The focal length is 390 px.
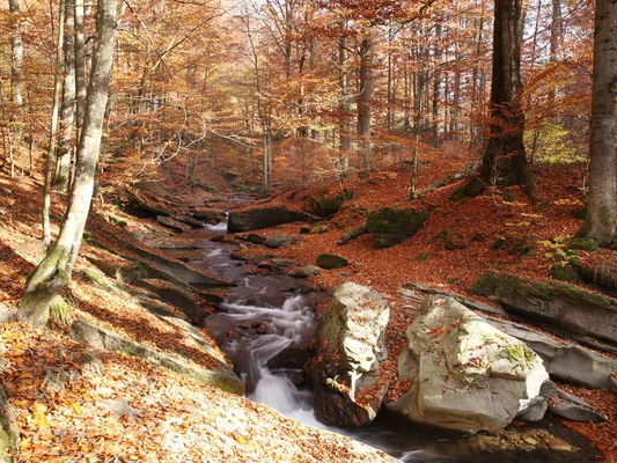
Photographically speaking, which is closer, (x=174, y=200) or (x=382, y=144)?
(x=382, y=144)

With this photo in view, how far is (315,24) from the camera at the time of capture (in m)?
18.2

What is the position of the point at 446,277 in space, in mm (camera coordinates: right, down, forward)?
(3942, 1309, 11018)

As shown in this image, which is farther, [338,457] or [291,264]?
[291,264]

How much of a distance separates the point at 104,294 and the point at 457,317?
6.78 metres

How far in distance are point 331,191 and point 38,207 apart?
1353cm

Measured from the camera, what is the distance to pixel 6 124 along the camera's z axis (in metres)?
11.6

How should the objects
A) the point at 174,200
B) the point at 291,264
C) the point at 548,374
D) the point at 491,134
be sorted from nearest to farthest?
the point at 548,374 < the point at 491,134 < the point at 291,264 < the point at 174,200

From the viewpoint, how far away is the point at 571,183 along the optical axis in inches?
486

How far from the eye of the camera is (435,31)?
27.4 m

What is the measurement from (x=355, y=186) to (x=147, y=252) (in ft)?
38.9

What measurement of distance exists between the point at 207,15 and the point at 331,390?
60.5 ft

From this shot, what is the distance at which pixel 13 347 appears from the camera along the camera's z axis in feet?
13.8

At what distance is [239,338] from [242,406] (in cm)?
372

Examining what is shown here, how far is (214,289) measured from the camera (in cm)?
1188

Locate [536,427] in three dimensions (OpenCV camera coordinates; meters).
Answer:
(3.92, 3.37, 6.61)

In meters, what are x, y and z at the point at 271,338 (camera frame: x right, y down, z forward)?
(-0.90, 2.60, 9.34)

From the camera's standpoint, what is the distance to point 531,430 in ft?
21.5

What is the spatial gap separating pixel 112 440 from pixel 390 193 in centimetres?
1712

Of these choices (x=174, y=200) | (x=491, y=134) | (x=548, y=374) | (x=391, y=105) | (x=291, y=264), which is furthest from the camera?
(x=174, y=200)

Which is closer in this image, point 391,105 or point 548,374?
point 548,374

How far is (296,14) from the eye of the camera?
2631 cm

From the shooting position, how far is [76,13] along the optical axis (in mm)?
10674
